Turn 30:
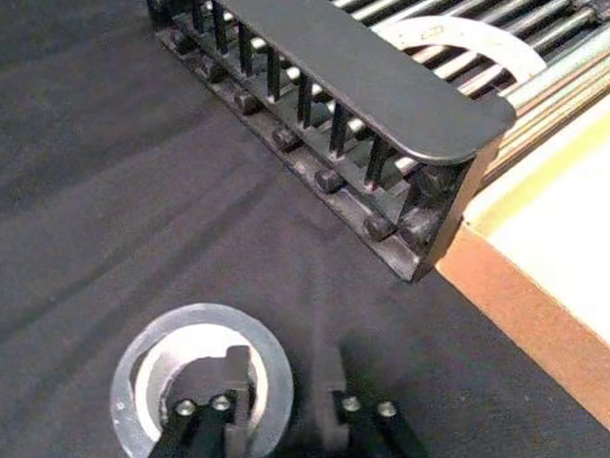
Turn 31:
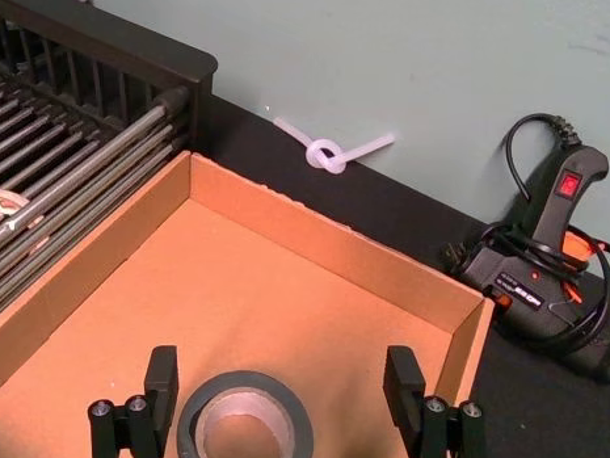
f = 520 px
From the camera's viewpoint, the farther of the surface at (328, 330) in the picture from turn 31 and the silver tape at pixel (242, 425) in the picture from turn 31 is the surface at (328, 330) in the picture from turn 31.
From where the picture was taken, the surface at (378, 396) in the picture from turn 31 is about 28 cm away.
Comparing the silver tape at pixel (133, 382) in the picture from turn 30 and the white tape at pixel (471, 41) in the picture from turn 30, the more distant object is the white tape.
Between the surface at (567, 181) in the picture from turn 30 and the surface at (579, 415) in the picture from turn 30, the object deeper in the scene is the surface at (567, 181) in the picture from turn 30.
